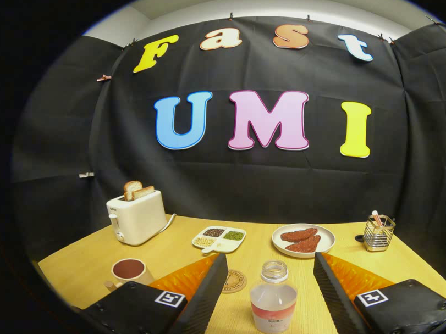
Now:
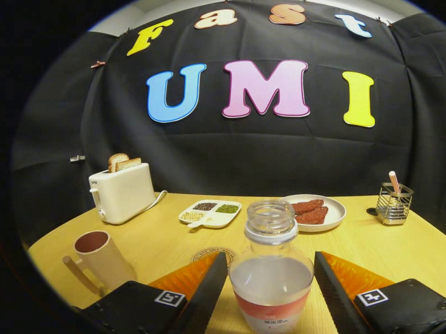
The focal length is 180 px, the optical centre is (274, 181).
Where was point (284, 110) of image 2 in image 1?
[285, 143]
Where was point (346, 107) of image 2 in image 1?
[343, 138]
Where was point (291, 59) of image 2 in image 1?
[293, 89]
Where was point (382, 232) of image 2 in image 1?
[366, 257]
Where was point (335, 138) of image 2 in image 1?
[332, 169]
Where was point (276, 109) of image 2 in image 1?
[278, 142]
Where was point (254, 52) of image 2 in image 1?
[258, 80]
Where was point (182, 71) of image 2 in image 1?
[189, 98]
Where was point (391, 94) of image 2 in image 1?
[387, 122]
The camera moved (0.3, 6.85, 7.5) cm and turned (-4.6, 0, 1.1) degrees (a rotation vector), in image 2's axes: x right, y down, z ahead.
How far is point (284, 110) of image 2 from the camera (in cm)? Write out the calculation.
Match in image 1: (285, 143)
Lens distortion: too large to triangulate
Depth: about 62.8 cm
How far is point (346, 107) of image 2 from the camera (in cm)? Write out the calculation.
Match in image 1: (343, 138)
Lens distortion: too large to triangulate
Depth: about 62.8 cm
